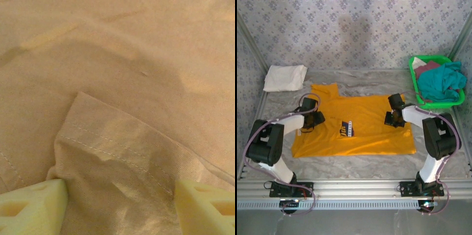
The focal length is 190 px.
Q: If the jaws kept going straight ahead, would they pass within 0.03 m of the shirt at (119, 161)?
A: Yes.
